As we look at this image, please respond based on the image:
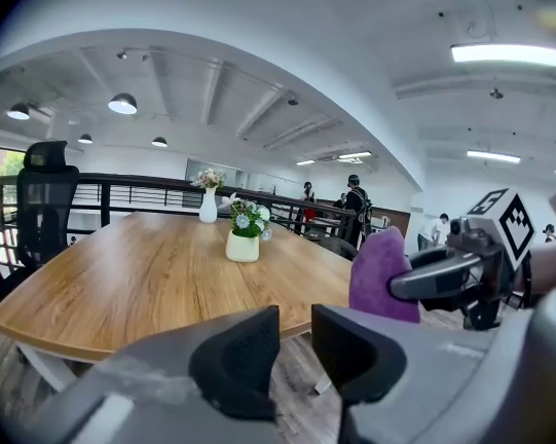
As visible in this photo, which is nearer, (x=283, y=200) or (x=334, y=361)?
(x=334, y=361)

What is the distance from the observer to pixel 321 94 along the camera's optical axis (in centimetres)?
129.3

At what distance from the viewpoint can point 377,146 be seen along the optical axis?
6.641 feet

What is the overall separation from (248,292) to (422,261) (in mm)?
322

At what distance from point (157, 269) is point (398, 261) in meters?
0.47

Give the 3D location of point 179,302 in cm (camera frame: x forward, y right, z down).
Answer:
(24.1, -18.2, 14.6)

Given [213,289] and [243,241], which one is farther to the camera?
[243,241]

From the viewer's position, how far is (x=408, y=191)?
3.74 metres

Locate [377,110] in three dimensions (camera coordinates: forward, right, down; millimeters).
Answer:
(1800, 1484, -1720)

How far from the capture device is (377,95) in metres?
1.76

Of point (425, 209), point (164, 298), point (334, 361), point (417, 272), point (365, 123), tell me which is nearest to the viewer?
point (334, 361)

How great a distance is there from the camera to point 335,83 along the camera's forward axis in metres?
1.35

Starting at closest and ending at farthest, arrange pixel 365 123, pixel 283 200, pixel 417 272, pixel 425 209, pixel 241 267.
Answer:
pixel 417 272 → pixel 241 267 → pixel 283 200 → pixel 365 123 → pixel 425 209

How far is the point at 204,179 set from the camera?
30.95 inches

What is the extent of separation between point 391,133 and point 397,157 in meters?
0.45

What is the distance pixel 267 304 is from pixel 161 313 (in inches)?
7.65

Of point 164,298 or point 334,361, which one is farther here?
point 164,298

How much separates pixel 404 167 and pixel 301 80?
2574 millimetres

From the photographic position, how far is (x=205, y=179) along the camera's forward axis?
2.581ft

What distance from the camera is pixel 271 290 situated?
0.34m

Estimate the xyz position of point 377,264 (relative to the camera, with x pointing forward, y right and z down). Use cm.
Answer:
(15.0, 11.1, 4.8)

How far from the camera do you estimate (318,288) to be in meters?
0.38

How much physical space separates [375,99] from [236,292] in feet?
9.63
